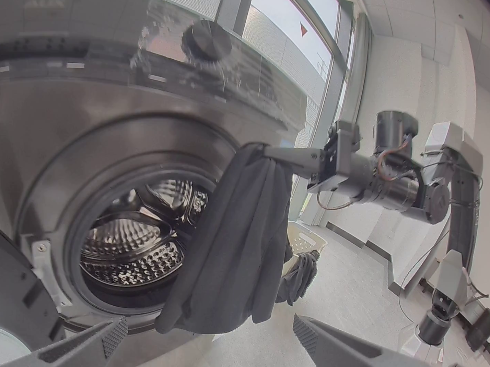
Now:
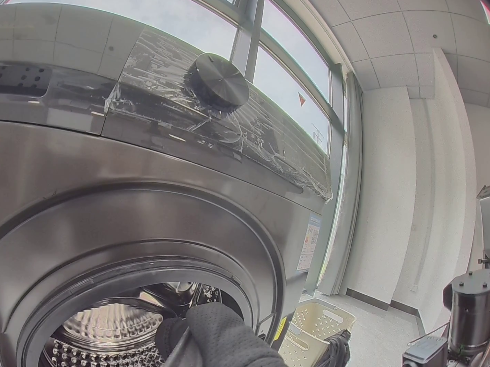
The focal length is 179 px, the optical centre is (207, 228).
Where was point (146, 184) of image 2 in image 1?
[158, 115]
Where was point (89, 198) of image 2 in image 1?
[122, 125]
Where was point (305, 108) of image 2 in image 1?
[307, 38]
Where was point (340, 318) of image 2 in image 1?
[313, 242]
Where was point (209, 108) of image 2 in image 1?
[199, 61]
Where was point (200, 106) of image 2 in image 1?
[193, 60]
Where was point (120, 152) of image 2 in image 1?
[141, 94]
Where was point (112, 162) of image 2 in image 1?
[136, 101]
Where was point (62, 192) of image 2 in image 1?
[104, 122]
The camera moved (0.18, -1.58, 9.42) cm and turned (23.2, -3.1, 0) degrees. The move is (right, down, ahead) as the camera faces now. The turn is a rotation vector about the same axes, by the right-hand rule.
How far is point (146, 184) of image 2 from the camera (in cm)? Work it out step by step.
Match in image 1: (158, 115)
Lens distortion: too large to triangulate
Depth ≈ 13.8 cm
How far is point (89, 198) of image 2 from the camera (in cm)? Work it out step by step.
Match in image 1: (122, 125)
Lens distortion: too large to triangulate
Depth ≈ 11.8 cm
